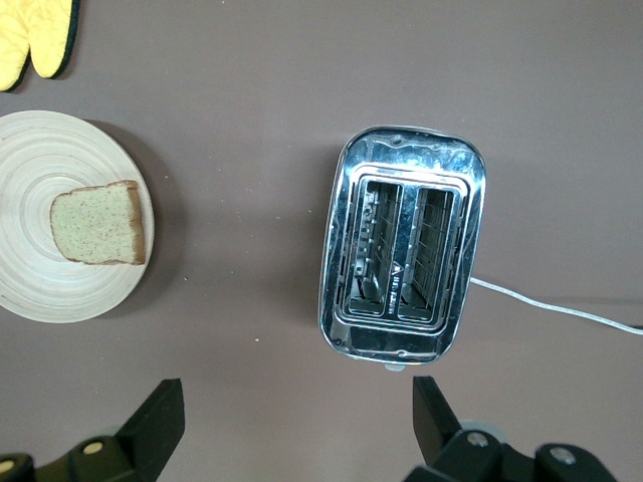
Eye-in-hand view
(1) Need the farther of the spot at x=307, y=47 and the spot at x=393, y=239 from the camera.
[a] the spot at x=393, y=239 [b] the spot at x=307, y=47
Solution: [b] the spot at x=307, y=47
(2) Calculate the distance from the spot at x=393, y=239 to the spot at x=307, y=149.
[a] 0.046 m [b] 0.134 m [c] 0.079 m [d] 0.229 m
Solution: [d] 0.229 m
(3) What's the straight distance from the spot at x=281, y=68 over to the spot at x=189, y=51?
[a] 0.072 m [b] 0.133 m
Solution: [b] 0.133 m
